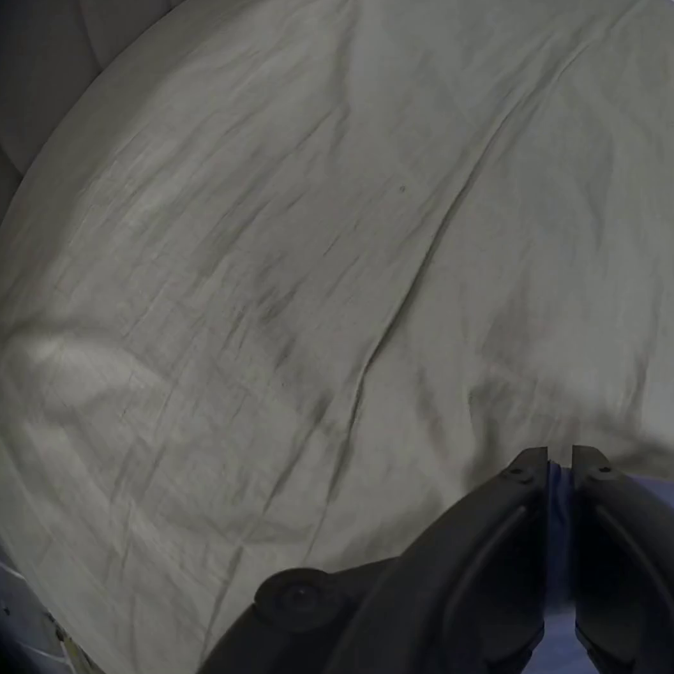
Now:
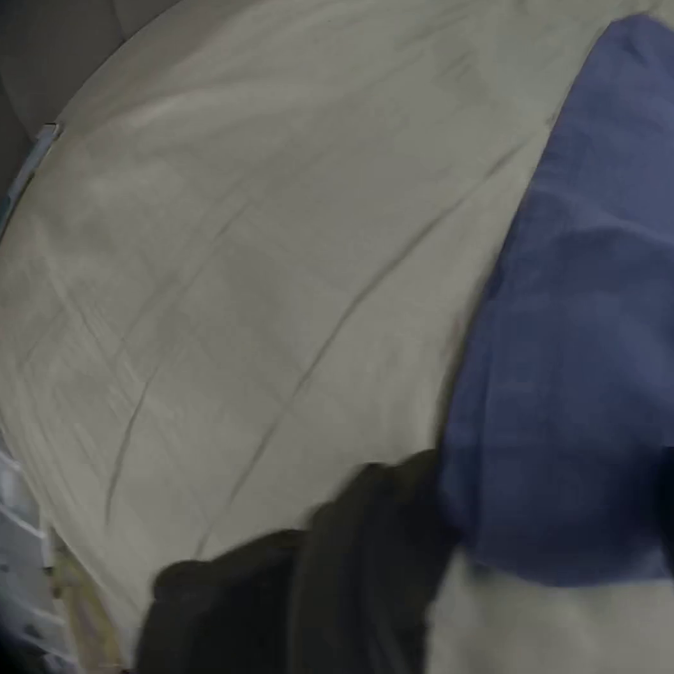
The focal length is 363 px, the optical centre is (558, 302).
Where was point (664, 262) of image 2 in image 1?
hidden
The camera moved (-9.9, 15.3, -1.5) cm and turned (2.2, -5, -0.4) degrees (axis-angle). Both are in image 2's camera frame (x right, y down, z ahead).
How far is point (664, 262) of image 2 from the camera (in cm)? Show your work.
In image 1: hidden, so can't triangulate
Depth by eye ≈ 16.4 cm
